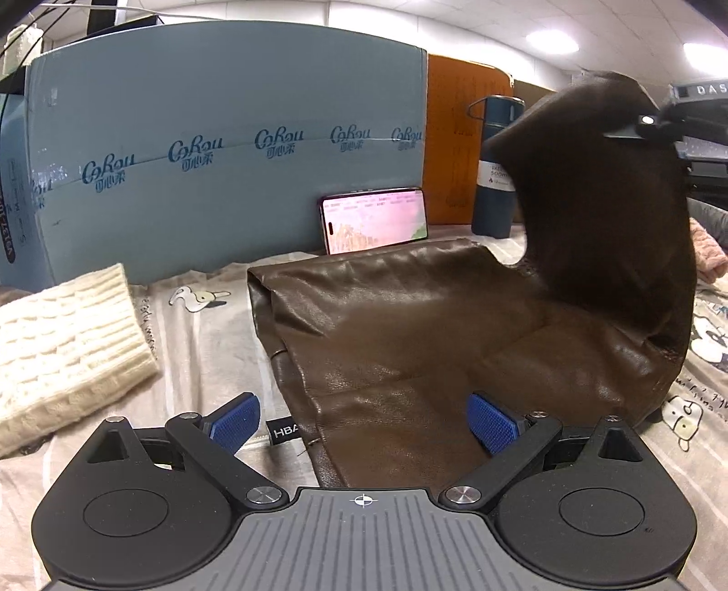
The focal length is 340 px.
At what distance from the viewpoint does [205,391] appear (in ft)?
0.58

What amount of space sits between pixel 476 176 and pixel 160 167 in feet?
1.51

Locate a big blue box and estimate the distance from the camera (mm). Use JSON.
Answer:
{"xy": [219, 150], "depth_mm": 272}

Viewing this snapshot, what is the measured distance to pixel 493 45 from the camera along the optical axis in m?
3.48

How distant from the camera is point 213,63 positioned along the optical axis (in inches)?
8.95

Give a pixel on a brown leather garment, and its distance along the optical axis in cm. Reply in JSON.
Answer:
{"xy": [410, 328], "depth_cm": 20.7}

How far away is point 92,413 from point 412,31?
185.44 inches

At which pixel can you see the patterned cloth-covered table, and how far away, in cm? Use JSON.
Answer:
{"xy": [205, 328], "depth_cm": 22.8}

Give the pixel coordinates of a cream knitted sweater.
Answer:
(64, 346)

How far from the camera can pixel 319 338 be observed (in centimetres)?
19.0

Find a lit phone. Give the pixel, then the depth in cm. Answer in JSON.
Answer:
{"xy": [376, 221], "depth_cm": 39.9}

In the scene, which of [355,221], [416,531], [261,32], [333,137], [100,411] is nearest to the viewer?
[416,531]

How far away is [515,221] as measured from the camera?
575mm

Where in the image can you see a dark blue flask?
[494,168]

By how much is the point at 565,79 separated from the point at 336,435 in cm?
653.8

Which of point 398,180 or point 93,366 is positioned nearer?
point 93,366

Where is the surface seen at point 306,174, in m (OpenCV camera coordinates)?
(-0.063, -0.148, 0.339)

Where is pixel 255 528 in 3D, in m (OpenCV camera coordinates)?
(-0.020, 0.039, 0.050)

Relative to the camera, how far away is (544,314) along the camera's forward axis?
240mm

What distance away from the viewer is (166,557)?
0.04m

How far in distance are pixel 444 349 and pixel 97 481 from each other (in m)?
0.18

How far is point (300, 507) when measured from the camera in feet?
0.19

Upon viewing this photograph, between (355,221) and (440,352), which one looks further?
(355,221)
